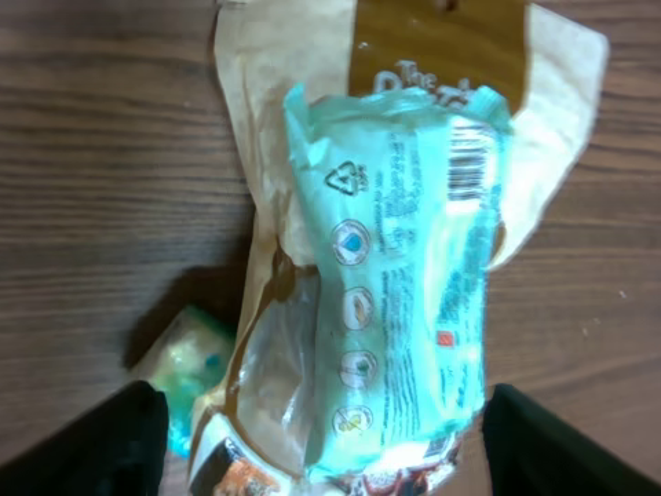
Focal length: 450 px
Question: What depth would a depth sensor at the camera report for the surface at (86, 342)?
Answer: 185 millimetres

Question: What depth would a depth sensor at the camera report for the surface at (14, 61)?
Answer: 138 millimetres

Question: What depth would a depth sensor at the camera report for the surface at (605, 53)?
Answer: 188 millimetres

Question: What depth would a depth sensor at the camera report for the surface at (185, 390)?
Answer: 176 millimetres

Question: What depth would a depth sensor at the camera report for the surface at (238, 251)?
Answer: 185 millimetres

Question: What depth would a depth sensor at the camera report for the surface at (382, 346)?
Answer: 137 millimetres

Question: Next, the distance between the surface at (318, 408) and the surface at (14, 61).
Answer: 148 millimetres

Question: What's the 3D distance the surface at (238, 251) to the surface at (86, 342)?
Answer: 76 millimetres

